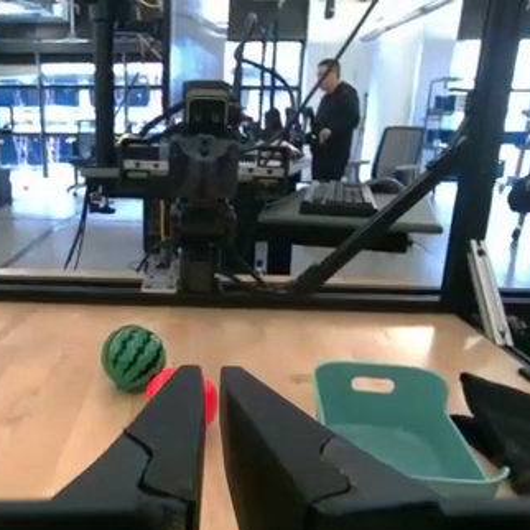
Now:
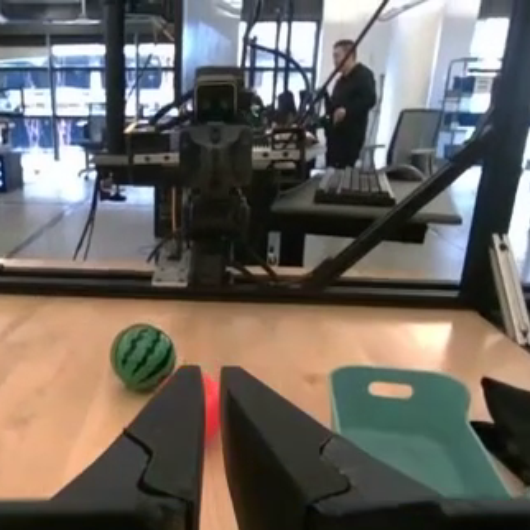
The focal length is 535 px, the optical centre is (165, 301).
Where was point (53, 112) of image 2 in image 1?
[42, 129]
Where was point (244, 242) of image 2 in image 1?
[232, 250]
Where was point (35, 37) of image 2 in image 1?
[24, 55]
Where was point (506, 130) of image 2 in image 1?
[479, 142]
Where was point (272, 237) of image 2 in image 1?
[259, 247]
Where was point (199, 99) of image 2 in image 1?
[191, 111]
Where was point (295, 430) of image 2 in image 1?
on the gripper
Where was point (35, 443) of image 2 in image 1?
[28, 440]
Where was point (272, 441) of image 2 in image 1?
on the gripper
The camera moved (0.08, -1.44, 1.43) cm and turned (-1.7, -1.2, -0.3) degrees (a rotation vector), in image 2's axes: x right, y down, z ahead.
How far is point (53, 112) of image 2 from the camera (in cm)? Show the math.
Match in image 1: (42, 129)
Lens distortion: small
Corrected for the turn = (42, 129) rotated by (1.7, 1.2, 0.3) degrees = (54, 112)
Shift in x = 54 - 53 = 1 px, too small to triangulate
Depth ≈ 512.8 cm
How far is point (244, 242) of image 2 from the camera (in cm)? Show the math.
Match in image 1: (232, 250)
Lens distortion: small
Corrected for the turn = (232, 250) rotated by (1.7, 1.2, 0.3) degrees = (244, 234)
Shift in y = 234 - 242 = -8 px, too small to triangulate
Depth ≈ 73.7 cm
